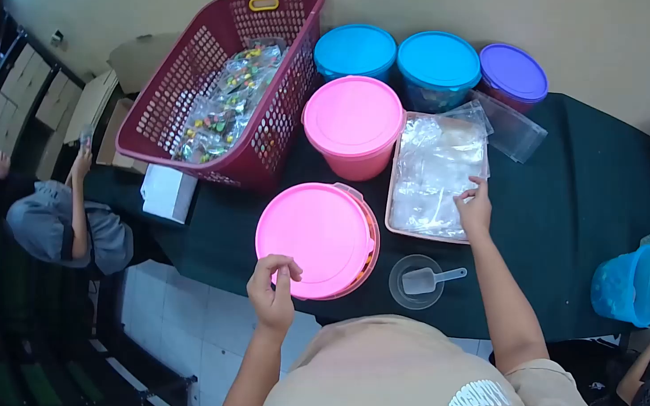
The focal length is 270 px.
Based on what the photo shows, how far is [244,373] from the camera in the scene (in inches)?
13.58

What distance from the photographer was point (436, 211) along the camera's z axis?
0.599m

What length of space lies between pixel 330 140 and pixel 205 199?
0.462 metres

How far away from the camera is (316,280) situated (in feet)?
1.508

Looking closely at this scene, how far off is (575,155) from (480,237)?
20.10 inches

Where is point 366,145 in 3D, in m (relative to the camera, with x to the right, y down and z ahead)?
(0.082, -0.118, 0.541)

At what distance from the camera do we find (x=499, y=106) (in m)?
0.567

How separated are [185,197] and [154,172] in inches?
9.10

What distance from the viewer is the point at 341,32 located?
2.064 ft

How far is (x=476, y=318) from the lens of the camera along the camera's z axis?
480 mm

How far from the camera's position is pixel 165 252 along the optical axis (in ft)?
2.571

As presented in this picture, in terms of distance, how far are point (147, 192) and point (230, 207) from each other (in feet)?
1.436

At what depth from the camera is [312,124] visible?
57.0 cm

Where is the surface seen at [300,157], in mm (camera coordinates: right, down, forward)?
(-70, -125, 750)

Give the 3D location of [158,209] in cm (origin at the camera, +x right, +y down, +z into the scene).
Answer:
(-57.4, 1.7, 80.7)

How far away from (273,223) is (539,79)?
0.752m

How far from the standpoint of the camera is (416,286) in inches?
22.74
